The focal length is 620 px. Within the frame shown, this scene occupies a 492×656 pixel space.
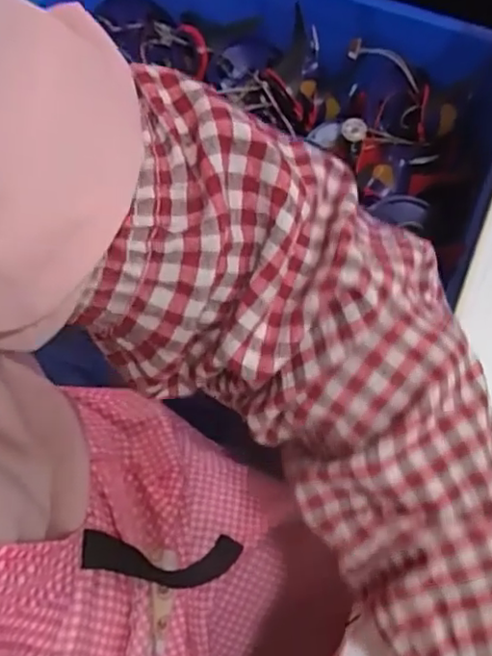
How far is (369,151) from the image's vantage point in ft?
2.143

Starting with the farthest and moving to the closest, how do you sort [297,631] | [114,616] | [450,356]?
[297,631] > [114,616] > [450,356]

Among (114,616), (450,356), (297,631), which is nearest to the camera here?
(450,356)

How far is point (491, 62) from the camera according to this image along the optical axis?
2.074ft

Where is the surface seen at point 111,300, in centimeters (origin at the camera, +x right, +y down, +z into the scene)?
(-4.0, -0.8, 20.5)

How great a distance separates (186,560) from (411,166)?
1.408 ft

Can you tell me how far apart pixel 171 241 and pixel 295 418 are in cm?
8.6

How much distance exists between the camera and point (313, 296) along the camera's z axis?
21.7 centimetres

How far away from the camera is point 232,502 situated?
0.501 metres

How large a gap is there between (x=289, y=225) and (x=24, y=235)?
0.080 meters

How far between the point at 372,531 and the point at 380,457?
0.027 metres

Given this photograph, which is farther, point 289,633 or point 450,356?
point 289,633

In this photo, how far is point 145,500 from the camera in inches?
18.27

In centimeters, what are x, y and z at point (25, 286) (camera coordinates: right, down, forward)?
(-5.8, -1.1, 18.5)

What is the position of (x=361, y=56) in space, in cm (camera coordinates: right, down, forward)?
(13.6, -30.6, 69.7)

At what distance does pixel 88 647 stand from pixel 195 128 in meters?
0.303

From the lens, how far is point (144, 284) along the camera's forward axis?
203mm

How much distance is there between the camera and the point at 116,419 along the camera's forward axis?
0.511 m

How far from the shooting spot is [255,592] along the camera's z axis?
49.1cm

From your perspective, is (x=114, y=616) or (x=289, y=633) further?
(x=289, y=633)

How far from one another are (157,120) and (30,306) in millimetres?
69

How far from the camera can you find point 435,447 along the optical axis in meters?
0.220
